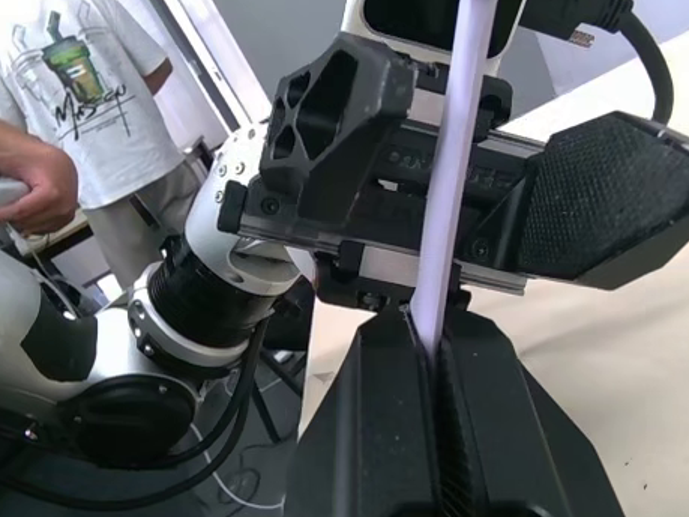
the surface at <560, 424> or the surface at <297, 160> nearer to camera
[A] the surface at <297, 160> [B] the surface at <560, 424>
[B]

What is the distance between the camera and the surface at <607, 134>?
[A] 0.107 m [B] 0.166 m [C] 0.069 m
[A]

depth from camera for the surface at <614, 181>
[A] 0.066 m [B] 0.028 m [C] 0.101 m [D] 0.043 m
[C]

Compare the depth of the surface at <155, 427> and the surface at <508, 265>. Which is farther?
[A] the surface at <155, 427> [B] the surface at <508, 265>
[A]

Estimate the camera's range to the surface at <562, 448>.
[A] 0.034 m [B] 0.018 m [C] 0.065 m [D] 0.009 m
[C]

how far away is the surface at <562, 448> from the surface at <508, 265>
[A] 0.035 m [B] 0.017 m [C] 0.072 m
[C]

Using depth, how far is the surface at <607, 134> from the surface at <560, 424>?
[A] 0.034 m [B] 0.114 m [C] 0.062 m [D] 0.209 m
[C]

